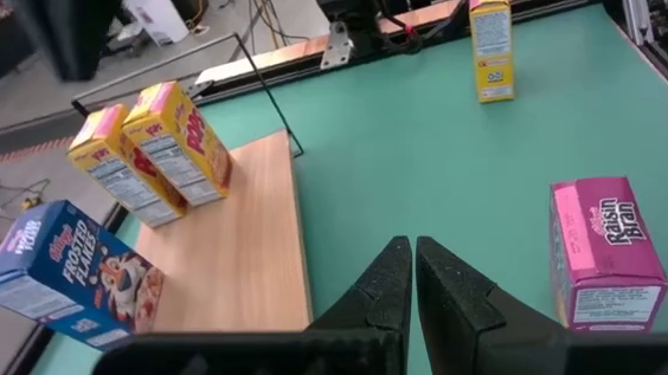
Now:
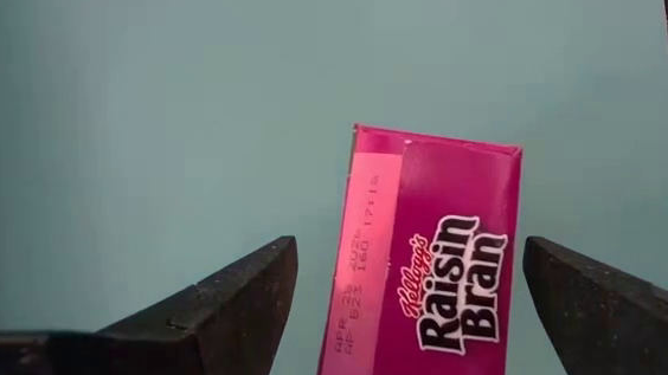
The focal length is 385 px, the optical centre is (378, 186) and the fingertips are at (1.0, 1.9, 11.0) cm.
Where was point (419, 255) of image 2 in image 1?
[596, 214]
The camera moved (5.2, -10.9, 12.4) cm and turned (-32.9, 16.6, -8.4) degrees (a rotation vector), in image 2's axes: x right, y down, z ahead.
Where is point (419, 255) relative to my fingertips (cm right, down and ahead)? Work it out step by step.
Same point in image 1: (596, 214)
Lens distortion: small
With the camera's turn undone = (596, 214) rotated by (32.9, -16.6, 8.4) degrees = (489, 11)
Shift in y = 11 - 255 = -244 px
Pixels from centre = 11 - 186 = -175 px
Depth = (focal length * move down - pixels from centre * move ahead) / shift = (385 * (-10.9) - (-175) * 12.4) / (-244) = (-4196.5 - (-2170)) / (-244) = -2026.5 / (-244) = 8.3 cm
Right of the camera = (x - centre x) * depth / focal length = (419 - 378) * 8.3 / 385 = 0.9 cm
Down from the camera = (y - centre y) * depth / focal length = (255 - 186) * 8.3 / 385 = 1.5 cm
From the fingertips = (right, down, depth) - fingertips = (0.9, 1.5, 8.3) - (1.0, 1.9, 11.0) = (-0.1, -0.4, -2.7) cm
Between the fingers? maybe
